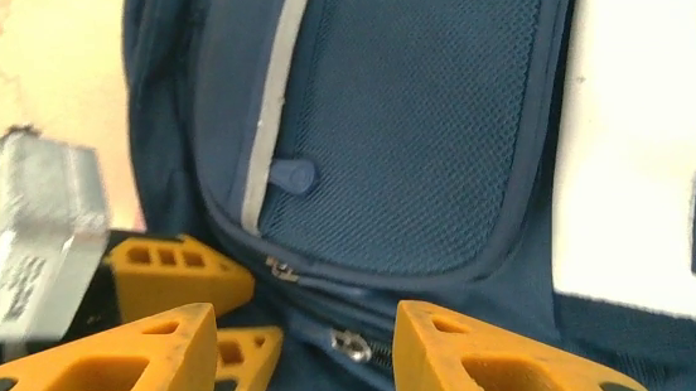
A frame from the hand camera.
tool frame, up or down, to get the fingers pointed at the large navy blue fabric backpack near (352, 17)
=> Go up.
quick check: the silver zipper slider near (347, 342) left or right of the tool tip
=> The silver zipper slider near (347, 342)? right.
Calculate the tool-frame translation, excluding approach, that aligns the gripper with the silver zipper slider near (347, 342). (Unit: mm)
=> Shift 15 millimeters right and 75 millimeters down.
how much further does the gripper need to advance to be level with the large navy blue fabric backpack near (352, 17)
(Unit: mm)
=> 139 millimeters or so.
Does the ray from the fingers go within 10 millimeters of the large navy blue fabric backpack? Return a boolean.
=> false
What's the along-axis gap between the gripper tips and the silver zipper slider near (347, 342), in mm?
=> Roughly 63 millimeters.
